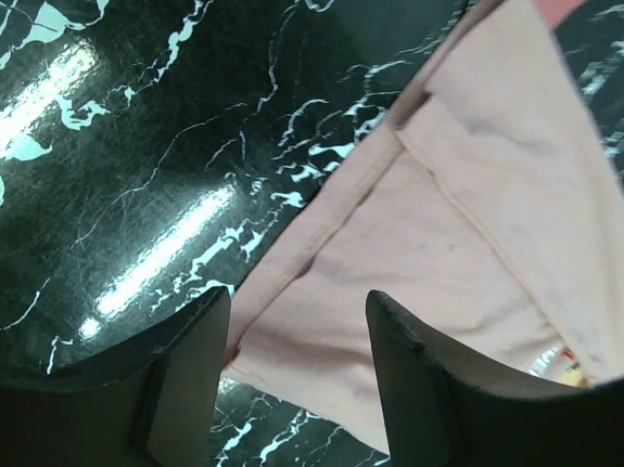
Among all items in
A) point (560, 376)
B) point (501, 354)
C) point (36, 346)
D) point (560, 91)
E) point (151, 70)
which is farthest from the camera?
point (560, 376)

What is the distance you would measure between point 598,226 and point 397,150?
22.8 centimetres

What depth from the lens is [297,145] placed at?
0.879ft

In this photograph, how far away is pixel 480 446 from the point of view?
2.27 inches

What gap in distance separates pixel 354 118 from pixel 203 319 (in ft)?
0.65

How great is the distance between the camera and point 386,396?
0.12m

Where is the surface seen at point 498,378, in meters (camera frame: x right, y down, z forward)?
(0.033, 0.026, 0.074)

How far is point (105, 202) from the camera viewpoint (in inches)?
9.41

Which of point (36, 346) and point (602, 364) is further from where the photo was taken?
point (602, 364)

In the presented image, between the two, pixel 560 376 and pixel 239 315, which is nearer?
pixel 239 315

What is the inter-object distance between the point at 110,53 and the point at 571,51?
12.43 inches

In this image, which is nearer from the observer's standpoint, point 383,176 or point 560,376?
point 383,176

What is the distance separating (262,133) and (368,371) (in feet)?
0.65

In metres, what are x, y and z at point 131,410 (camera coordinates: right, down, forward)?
(-0.029, 0.028, 0.066)

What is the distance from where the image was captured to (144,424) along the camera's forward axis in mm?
72

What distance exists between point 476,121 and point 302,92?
0.13 metres

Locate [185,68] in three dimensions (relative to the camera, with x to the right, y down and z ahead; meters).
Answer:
(-0.070, -0.090, 0.232)

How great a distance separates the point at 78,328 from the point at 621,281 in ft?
1.57

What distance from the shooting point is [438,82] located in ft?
0.94

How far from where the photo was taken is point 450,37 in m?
0.28

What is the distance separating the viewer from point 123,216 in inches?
9.63

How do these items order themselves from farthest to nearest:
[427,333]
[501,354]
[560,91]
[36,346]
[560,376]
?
[560,376] → [501,354] → [560,91] → [36,346] → [427,333]

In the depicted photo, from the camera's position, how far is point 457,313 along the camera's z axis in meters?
0.36
